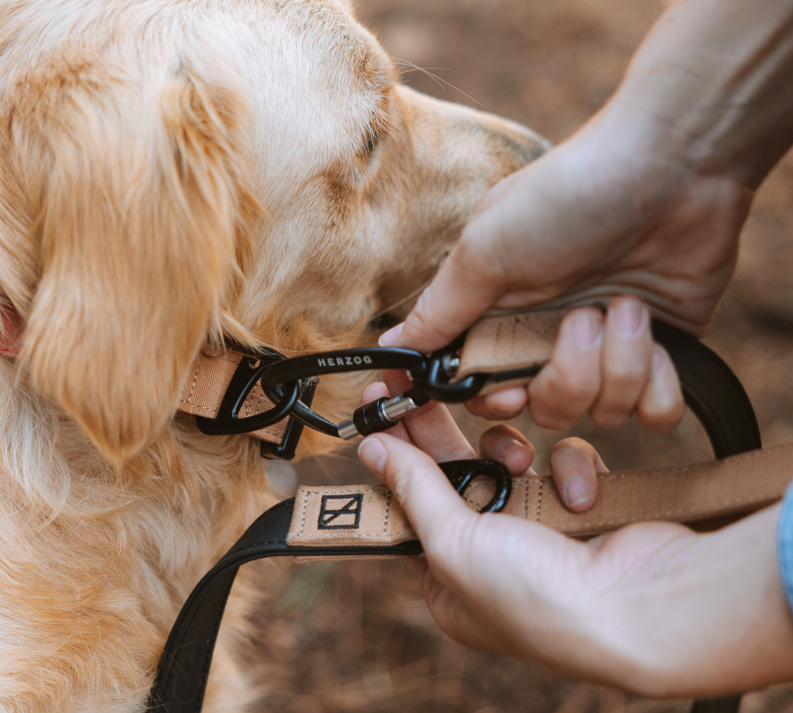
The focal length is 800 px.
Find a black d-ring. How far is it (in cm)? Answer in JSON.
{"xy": [239, 396], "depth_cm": 32.9}
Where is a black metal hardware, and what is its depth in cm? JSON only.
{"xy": [338, 367], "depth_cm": 29.4}
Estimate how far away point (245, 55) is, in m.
0.34
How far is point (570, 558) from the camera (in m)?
0.25
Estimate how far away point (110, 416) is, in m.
0.28
